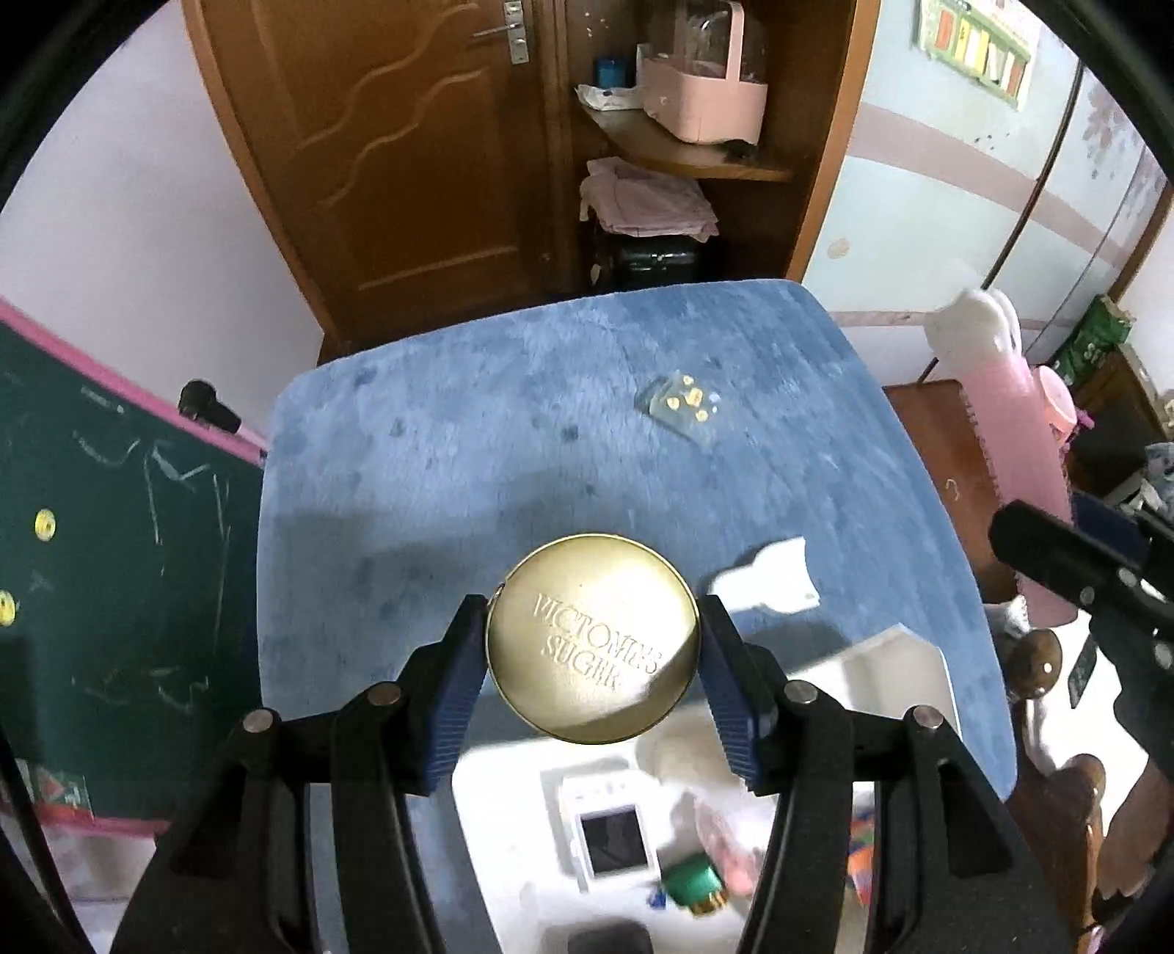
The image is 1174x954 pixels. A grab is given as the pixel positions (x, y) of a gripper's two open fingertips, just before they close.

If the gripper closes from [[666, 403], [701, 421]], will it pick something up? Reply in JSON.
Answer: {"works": false, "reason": "too_narrow"}

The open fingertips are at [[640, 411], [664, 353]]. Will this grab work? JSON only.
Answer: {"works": false, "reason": "slips"}

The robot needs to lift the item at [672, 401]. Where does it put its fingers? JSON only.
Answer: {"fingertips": [[650, 394], [718, 432]]}

